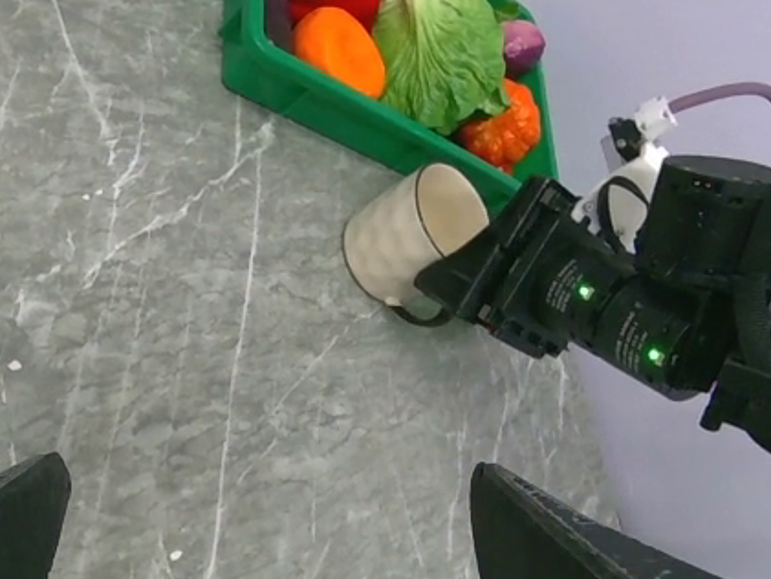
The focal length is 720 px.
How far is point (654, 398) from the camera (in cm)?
76.0
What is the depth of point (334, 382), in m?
0.537
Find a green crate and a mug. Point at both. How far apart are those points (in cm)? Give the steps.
Green crate: at (262, 72), depth: about 51.9 cm
Mug: at (429, 215), depth: about 52.1 cm
Gap in the image plane: about 15.9 cm
Depth gap = 52.1 - 51.9 = 0.2 cm
Total distance = sqrt(gap in the image plane^2 + depth gap^2) = sqrt(15.9^2 + 0.2^2) = 15.9 cm
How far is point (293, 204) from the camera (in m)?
0.557
